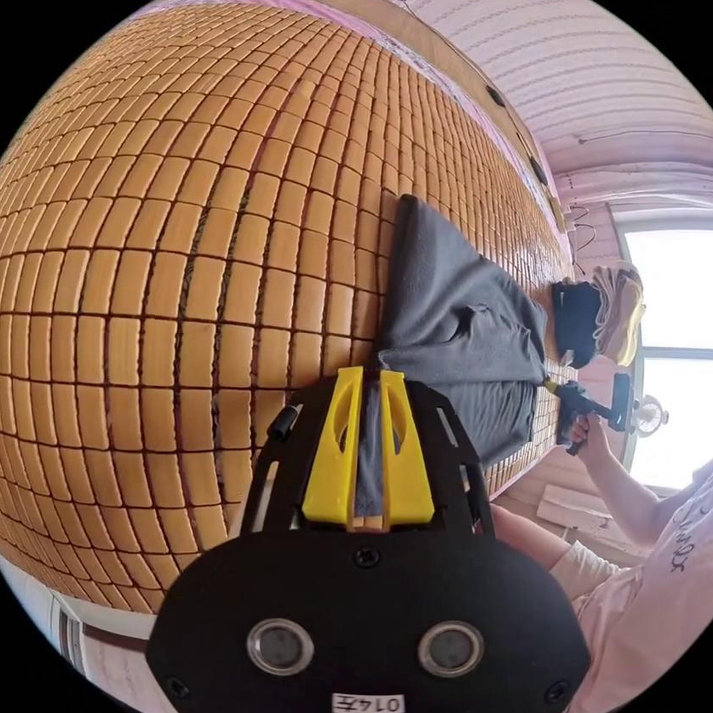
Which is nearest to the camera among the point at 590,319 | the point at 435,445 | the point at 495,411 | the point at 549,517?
the point at 435,445

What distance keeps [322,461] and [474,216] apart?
422mm

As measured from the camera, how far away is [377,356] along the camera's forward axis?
0.635ft

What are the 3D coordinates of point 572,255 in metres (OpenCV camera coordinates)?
(1.229, -0.615, 0.961)

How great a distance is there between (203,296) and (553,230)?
123.3cm

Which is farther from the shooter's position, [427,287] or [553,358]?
[553,358]

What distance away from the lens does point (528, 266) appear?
480mm

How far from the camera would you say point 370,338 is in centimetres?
20.4

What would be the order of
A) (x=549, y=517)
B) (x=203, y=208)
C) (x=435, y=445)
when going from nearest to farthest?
(x=435, y=445), (x=203, y=208), (x=549, y=517)

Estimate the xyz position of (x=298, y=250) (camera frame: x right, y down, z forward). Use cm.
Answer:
(-4.5, -8.1, 17.4)

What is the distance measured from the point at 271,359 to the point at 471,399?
0.799ft

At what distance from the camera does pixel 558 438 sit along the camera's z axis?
658 millimetres

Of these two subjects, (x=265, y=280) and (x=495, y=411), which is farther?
(x=495, y=411)

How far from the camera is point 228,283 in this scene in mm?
146

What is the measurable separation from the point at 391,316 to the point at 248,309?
0.373 ft

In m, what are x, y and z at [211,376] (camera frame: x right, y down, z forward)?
(-0.094, 0.012, 0.140)

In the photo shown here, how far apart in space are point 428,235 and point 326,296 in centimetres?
12.2

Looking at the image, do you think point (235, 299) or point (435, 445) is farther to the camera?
point (235, 299)

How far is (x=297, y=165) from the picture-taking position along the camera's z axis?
0.551ft

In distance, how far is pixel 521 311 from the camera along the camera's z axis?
349 mm

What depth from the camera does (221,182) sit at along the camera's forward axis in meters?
0.14

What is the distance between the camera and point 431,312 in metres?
0.22

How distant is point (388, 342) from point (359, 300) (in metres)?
0.04
